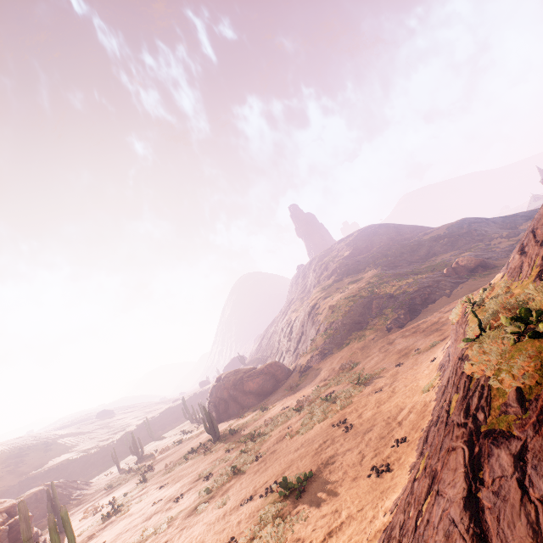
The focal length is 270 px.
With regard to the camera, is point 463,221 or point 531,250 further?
point 463,221

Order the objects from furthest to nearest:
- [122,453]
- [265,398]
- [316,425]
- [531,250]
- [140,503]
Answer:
[122,453], [265,398], [140,503], [316,425], [531,250]

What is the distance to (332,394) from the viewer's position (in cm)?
1812

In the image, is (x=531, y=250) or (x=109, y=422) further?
(x=109, y=422)

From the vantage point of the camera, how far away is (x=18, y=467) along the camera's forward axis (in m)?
53.3

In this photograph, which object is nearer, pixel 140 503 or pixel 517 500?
pixel 517 500

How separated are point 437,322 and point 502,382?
22.4m

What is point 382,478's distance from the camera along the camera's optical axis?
7.38 m

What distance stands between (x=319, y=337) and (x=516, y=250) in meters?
28.0

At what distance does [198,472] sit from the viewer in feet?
55.7

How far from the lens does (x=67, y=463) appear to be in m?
51.8

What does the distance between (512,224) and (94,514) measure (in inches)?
3057

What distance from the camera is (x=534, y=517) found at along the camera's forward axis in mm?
2713

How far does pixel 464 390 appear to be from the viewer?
4699 millimetres

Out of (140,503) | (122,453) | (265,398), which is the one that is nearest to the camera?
(140,503)

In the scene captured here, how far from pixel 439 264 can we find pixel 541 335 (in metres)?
45.1

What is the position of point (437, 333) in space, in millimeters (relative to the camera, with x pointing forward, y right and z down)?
(19859, 12133, 4499)

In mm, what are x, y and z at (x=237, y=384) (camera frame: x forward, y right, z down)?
(32781, -4046, 13676)

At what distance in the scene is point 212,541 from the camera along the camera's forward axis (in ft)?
28.9

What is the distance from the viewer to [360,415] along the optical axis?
41.2 feet

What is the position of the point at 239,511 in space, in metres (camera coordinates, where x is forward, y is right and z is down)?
(9.82, -1.15, 8.67)

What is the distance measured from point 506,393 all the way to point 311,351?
31075mm

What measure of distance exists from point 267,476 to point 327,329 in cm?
2642
